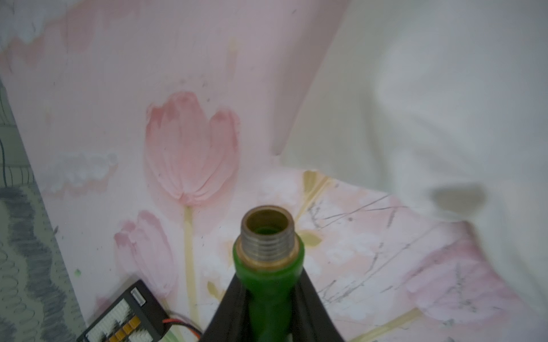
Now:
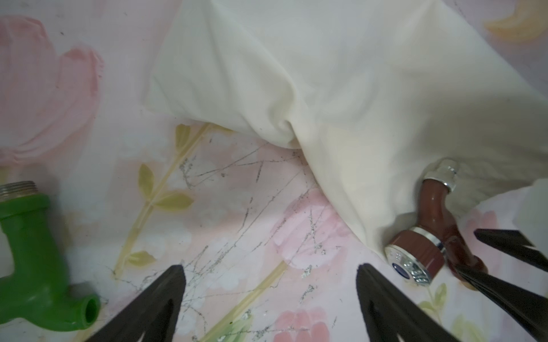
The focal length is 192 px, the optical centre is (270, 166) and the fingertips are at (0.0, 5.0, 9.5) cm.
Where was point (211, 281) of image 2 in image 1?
[339, 309]
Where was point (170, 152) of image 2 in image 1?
[299, 196]
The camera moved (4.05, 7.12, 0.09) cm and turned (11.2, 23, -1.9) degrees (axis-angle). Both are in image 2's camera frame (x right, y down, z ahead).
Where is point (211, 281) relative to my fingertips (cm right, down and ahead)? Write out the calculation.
In image 1: (339, 309)
Lens distortion: small
Without the rotation = (339, 309) rotated by (-11.2, -23, 1.9) degrees = (258, 367)
Disparity in y = 367 - 281 = 86 px
Pixels from centre = 367 - 166 = 201 px
Depth = (focal length * move down - pixels from centre * move ahead) / disparity = (192 * 7.12 - 201 * 0.09) / 86 = (1367.04 - 18.09) / 86 = 1348.95 / 86 = 15.7 cm
Right of the camera ~ -4.8 cm
Down from the camera ~ 8.8 cm
From the fingertips = (right, down, depth) - fingertips = (-4.8, 8.8, 15.7) - (0.0, 5.0, 9.5) = (-4.8, 3.8, 6.2) cm
Between the fingers? no
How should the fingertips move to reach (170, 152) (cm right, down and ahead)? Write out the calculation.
In image 1: (299, 196)
Lens distortion: small
Without the rotation = (299, 196) rotated by (-11.2, -23, 1.9) degrees = (218, 238)
Disparity in y = 238 - 152 = 86 px
Pixels from centre = 238 - 166 = 72 px
Depth = (focal length * move down - pixels from centre * move ahead) / disparity = (192 * 7.12 - 72 * 0.09) / 86 = (1367.04 - 6.48) / 86 = 1360.56 / 86 = 15.8 cm
Right of the camera = (x - centre x) * depth / focal length = (170 - 270) * 15.8 / 192 = -8.2 cm
Down from the camera = (y - centre y) * depth / focal length = (152 - 166) * 15.8 / 192 = -1.2 cm
From the fingertips = (right, down, depth) - fingertips = (-8.2, -1.2, 15.8) - (0.0, 5.0, 9.5) = (-8.2, -6.2, 6.3) cm
Between the fingers? no
